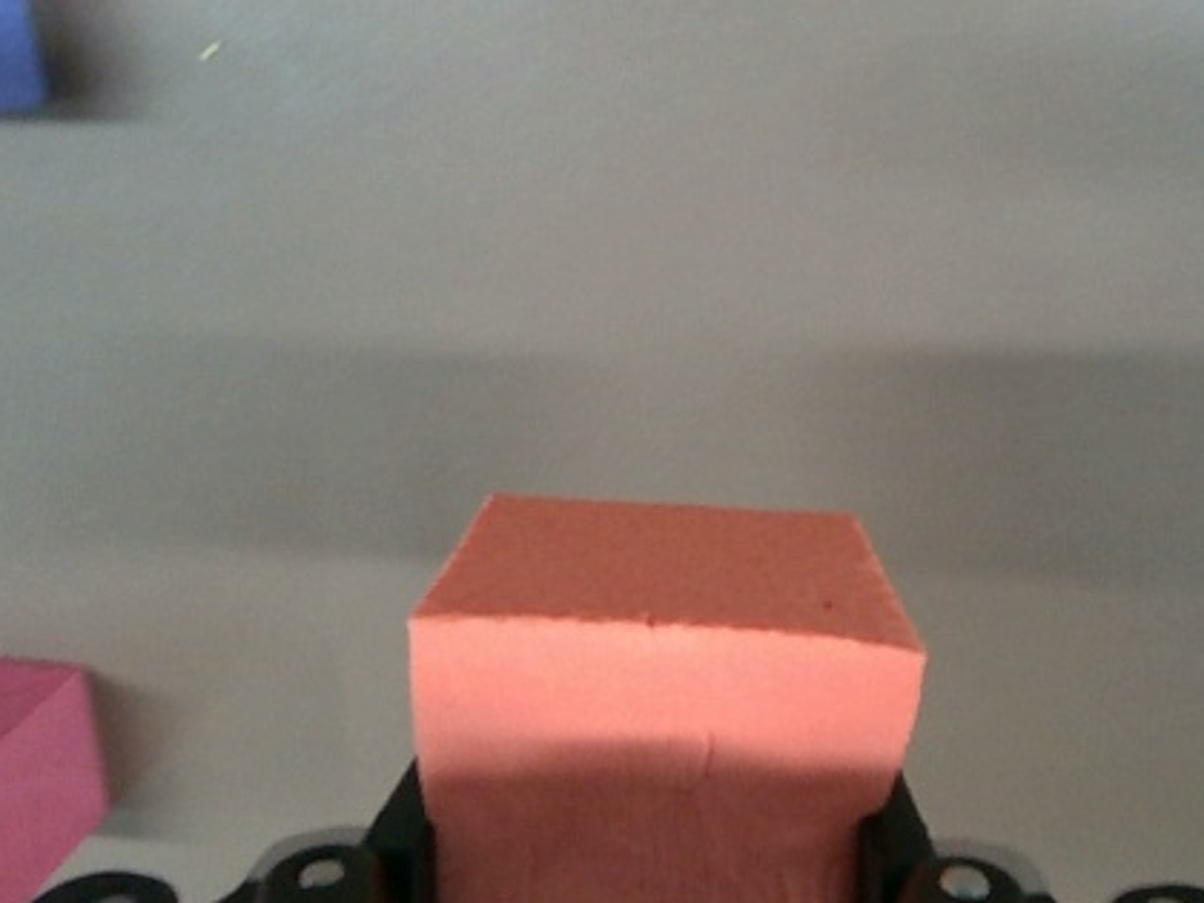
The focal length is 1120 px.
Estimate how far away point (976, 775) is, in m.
0.353
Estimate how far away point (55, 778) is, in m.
0.352
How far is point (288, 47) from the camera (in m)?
0.294
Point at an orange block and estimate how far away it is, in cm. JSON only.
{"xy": [669, 695], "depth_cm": 12.9}
